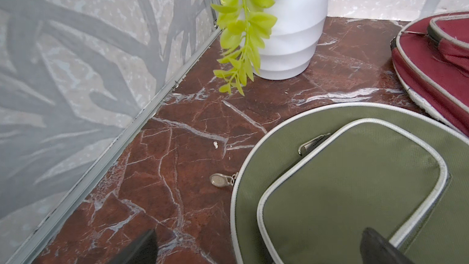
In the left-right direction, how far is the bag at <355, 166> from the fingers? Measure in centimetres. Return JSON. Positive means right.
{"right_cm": 8.1}
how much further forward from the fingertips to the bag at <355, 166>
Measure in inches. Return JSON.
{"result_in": 2.9}
